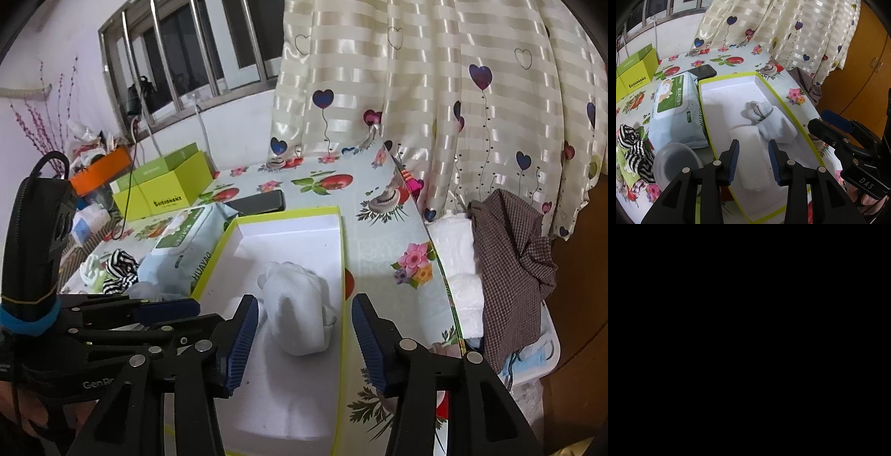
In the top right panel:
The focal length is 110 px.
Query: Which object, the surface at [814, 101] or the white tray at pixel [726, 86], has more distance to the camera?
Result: The surface at [814, 101].
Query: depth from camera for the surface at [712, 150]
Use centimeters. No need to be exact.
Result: 16 centimeters.
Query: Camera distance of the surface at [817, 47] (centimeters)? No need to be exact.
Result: 47 centimeters.
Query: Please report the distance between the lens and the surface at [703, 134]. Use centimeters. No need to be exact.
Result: 14 centimeters.
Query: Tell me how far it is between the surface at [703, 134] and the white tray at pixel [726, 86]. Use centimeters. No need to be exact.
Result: 15 centimeters.
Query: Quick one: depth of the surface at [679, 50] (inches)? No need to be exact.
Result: 13 inches.
